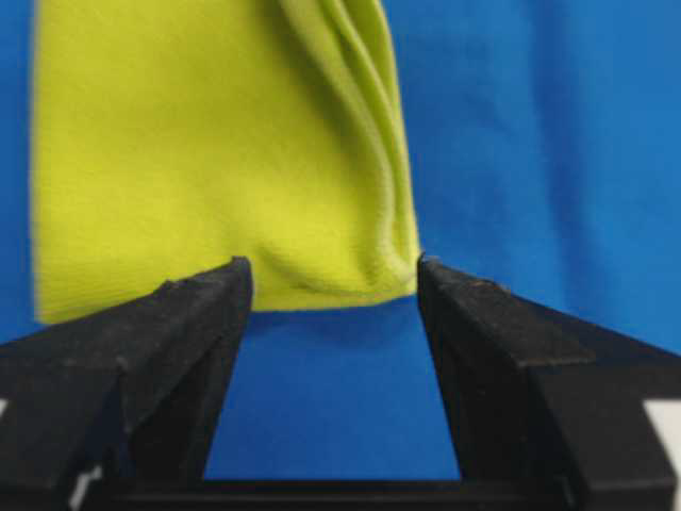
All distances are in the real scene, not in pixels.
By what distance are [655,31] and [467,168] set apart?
91 millimetres

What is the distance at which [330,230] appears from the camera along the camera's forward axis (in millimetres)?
235

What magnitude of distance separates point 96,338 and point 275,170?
0.488 feet

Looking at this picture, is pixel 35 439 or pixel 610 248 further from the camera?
pixel 610 248

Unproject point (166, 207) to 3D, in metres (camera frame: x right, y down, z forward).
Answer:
(-0.058, -0.016, 0.243)

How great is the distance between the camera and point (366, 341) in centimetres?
24.1

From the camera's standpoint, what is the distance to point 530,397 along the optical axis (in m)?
0.091

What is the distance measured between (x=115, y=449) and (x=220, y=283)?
5.3 centimetres

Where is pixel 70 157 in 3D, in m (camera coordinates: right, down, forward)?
(-0.094, -0.034, 0.246)

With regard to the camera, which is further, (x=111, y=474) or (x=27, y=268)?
(x=27, y=268)

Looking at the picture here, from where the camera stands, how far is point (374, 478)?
0.771ft

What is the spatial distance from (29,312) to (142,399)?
6.82 inches

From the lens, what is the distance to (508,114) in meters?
0.252

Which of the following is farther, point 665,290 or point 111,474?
point 665,290

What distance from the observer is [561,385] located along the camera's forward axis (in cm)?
9.0

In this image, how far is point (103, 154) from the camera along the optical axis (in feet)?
0.812

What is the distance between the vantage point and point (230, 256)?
235 millimetres

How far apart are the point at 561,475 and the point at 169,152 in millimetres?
196

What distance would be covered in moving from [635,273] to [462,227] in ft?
0.204

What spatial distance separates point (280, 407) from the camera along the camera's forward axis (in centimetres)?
23.8

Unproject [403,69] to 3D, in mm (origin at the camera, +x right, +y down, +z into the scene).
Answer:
(29, -69, 256)
